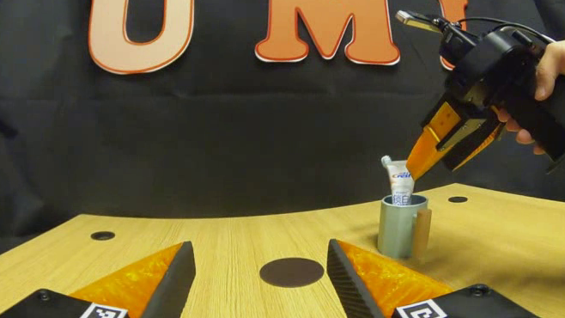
(1) If you stretched a string from the point at x=276, y=59 straight to the point at x=348, y=28, how long would it be?
Solution: 21.0 centimetres
(2) Range to the point at x=306, y=65?
Solution: 60.2 centimetres
(3) Camera-wise, the point at x=348, y=28 or the point at x=206, y=4, which is closer?
Solution: the point at x=206, y=4
